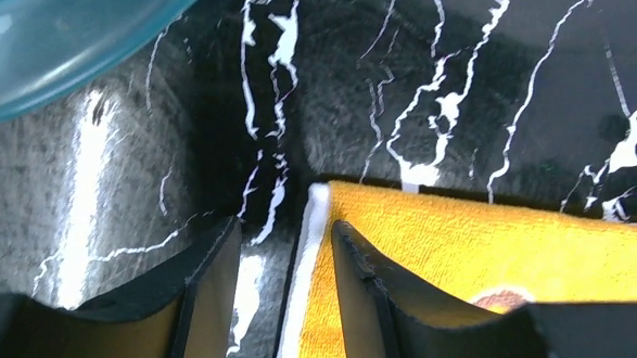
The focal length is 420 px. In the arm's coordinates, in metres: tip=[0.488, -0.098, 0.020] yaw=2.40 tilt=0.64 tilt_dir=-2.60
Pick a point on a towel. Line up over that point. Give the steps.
Towel: at (498, 256)
Spot straight below the gripper: (281, 225)
Gap right in the image ≈ 0.085 m
Gap up in the image ≈ -0.014 m
Image right, in the arm's axes = (cos(yaw), sin(yaw)) = (cos(2.40), sin(2.40)) = (-0.737, 0.675)
Image up, in the arm's axes = (-sin(yaw), cos(yaw)) = (-0.675, -0.737)
Move = gap right × image right + gap up × image up = 0.085 × (-0.737, 0.675) + (-0.014) × (-0.675, -0.737) = (-0.053, 0.068) m
Goal = tip + move = (0.488, -0.098) + (-0.053, 0.068) = (0.435, -0.030) m
Length of the move = √((-0.053)² + 0.068²) = 0.086 m
Already lined up (within 0.02 m)? 0.086 ≥ 0.02, so no
